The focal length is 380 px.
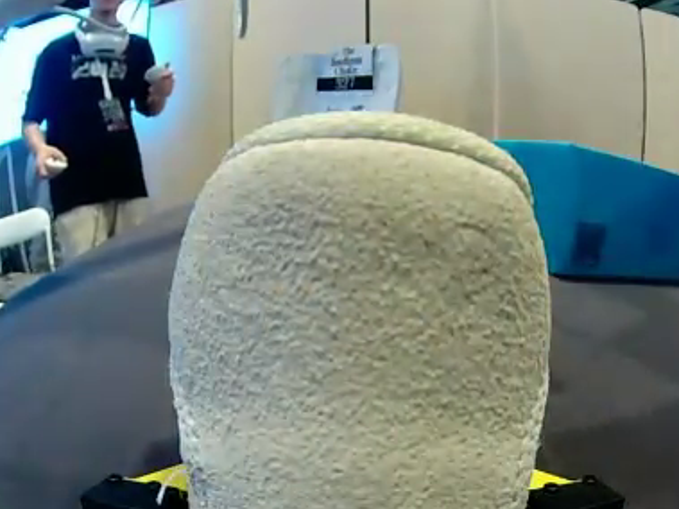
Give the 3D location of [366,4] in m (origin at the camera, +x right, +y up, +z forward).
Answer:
(0.105, 1.161, 1.454)

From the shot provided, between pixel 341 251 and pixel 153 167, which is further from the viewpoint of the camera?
pixel 153 167

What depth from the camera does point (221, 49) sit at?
1739 millimetres

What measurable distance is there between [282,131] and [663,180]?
1.513 ft

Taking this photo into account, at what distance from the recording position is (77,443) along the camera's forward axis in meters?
0.138

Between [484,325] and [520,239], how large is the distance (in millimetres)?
16

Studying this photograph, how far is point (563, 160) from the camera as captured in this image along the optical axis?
33.2 cm

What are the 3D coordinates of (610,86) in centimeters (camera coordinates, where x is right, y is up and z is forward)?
(132.0, 92.7, 141.3)

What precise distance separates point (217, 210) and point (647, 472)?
0.196m

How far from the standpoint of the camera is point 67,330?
25.7cm

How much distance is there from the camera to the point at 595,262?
1.136 ft

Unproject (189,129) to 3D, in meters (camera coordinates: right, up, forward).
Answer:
(-0.796, 0.692, 1.840)

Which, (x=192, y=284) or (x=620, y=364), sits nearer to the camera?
(x=192, y=284)

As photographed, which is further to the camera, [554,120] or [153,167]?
[153,167]

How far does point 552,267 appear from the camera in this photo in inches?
14.14

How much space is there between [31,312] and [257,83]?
1.722m

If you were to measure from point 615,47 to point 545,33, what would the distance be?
1.276 feet

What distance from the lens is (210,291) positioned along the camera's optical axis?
0.060 m

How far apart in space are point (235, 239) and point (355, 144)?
0.083 feet

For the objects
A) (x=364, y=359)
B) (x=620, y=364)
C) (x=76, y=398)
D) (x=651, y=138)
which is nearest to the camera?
(x=364, y=359)

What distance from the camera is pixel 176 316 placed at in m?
0.064

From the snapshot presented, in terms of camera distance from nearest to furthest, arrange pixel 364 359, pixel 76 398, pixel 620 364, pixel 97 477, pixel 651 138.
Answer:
pixel 364 359 → pixel 97 477 → pixel 76 398 → pixel 620 364 → pixel 651 138

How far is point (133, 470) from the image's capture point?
4.99 inches
